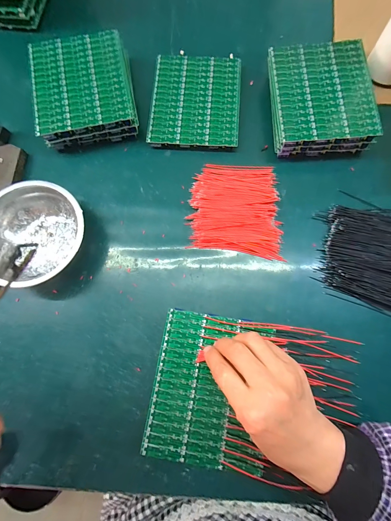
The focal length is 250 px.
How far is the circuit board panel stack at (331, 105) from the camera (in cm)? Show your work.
Edges: (324, 42), (324, 155)
True size ≈ 15.5 cm
Size in the image = 155 − 42 = 113 px
Distance = focal length × true size / size in the image = 250 × 15.5 / 113 = 34.3 cm
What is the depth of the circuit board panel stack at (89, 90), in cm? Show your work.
Edges: (71, 36), (89, 144)
True size ≈ 15.6 cm
Size in the image = √((89 − 71)² + (144 − 36)²) = 109 px
Distance = focal length × true size / size in the image = 250 × 15.6 / 109 = 35.8 cm
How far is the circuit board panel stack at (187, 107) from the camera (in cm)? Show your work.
Edges: (151, 101), (240, 101)
True size ≈ 13.0 cm
Size in the image = 240 − 151 = 89 px
Distance = focal length × true size / size in the image = 250 × 13.0 / 89 = 36.5 cm
